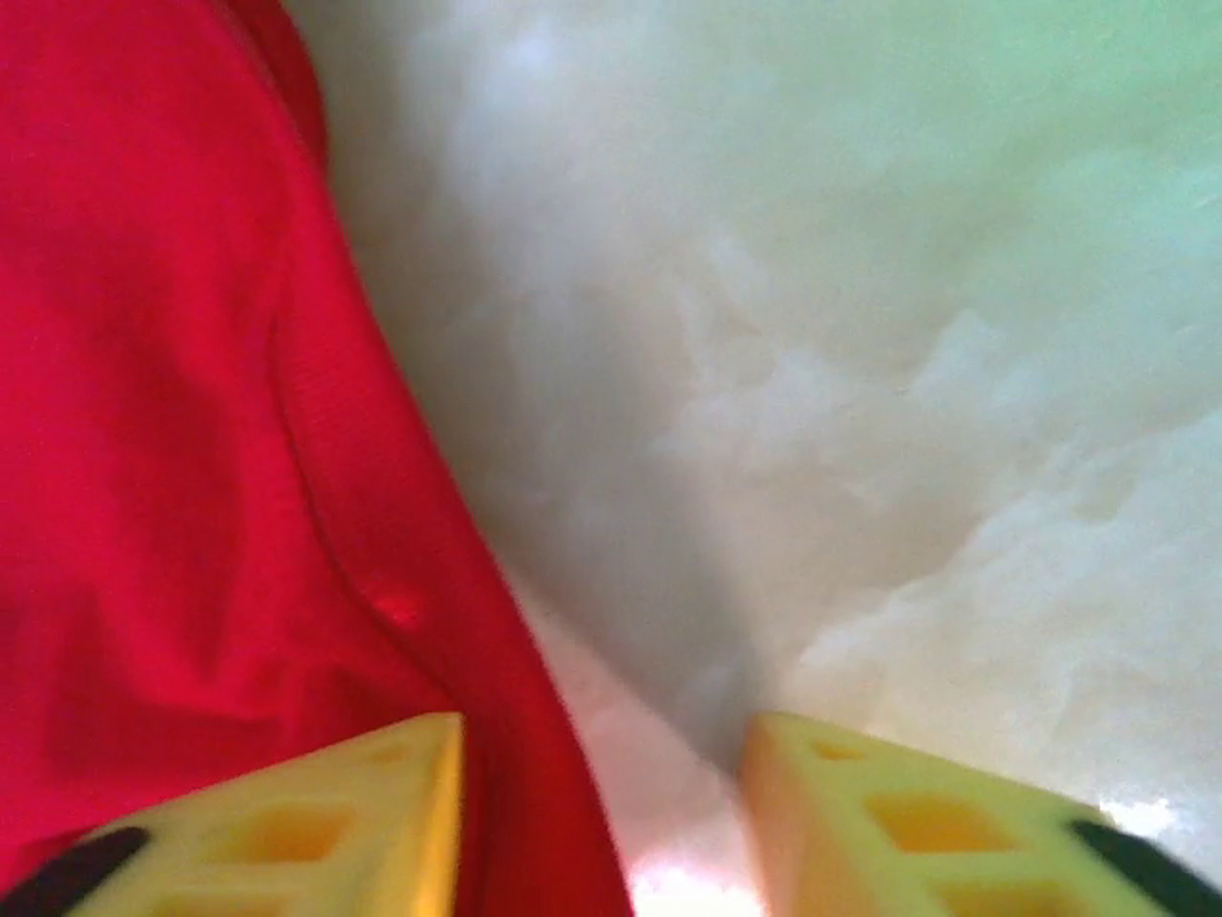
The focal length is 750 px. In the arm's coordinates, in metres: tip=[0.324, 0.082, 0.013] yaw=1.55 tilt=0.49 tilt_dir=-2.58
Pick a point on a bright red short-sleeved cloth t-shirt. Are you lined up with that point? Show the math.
Bright red short-sleeved cloth t-shirt: pixel (249, 572)
Where the gripper would land: (616, 750)
Offset right in the image ≈ -0.050 m
Offset up in the image ≈ 0.021 m
Image right, in the arm's axes = (cos(yaw), sin(yaw)) = (cos(1.55), sin(1.55)) = (0.021, 1.000)
Image up, in the arm's axes = (-sin(yaw), cos(yaw)) = (-1.000, 0.021)
Move = offset right · image right + offset up · image up = -0.050 · (0.021, 1.000) + 0.021 · (-1.000, 0.021) = (-0.022, -0.050) m
New position = tip + move = (0.324, 0.082) + (-0.022, -0.050) = (0.302, 0.032) m
Length of the move = √((-0.022)² + (-0.050)²) = 0.055 m
Lined up (within 0.02 m)? 0.055 ≥ 0.02, so no
